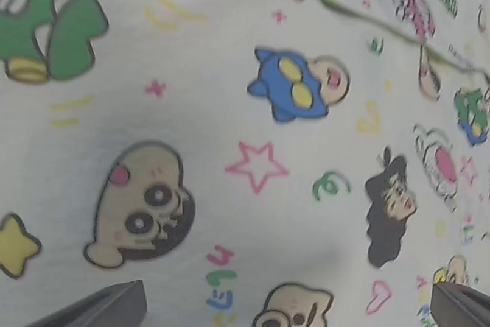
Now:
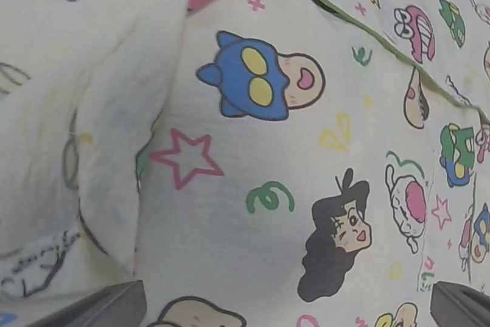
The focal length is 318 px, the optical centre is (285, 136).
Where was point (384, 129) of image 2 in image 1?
[406, 107]
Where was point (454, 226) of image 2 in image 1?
[481, 180]
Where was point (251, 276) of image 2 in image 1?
[329, 254]
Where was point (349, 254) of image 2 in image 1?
[401, 221]
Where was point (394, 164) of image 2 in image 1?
[421, 135]
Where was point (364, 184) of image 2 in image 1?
[401, 158]
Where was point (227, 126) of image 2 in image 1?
[283, 131]
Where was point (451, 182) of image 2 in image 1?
[472, 142]
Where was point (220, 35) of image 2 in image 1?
[257, 52]
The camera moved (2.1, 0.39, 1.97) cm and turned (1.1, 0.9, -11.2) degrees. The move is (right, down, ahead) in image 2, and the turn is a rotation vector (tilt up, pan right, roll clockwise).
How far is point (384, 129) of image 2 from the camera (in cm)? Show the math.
Same point in image 1: (406, 107)
Lens distortion: too large to triangulate
Depth by eye ~ 18.3 cm
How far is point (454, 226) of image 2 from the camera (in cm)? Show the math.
Same point in image 1: (481, 180)
Lens distortion: too large to triangulate
Depth by eye ~ 22.1 cm
